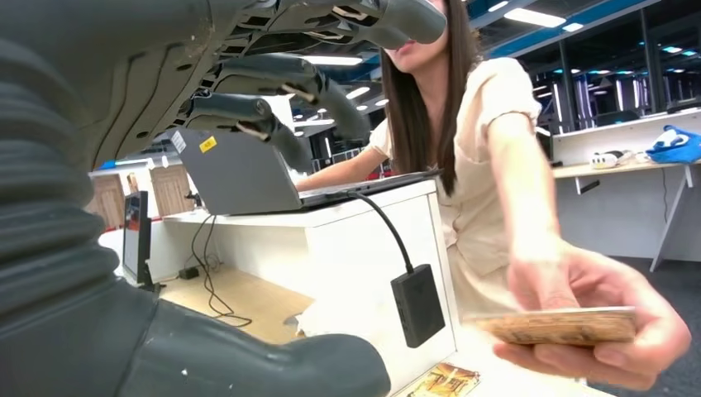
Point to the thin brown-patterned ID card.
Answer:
(565, 325)

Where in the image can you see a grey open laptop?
(240, 177)

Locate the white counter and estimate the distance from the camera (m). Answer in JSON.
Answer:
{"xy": [347, 249], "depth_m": 0.403}

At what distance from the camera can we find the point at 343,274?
40.1cm

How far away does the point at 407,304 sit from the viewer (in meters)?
0.337
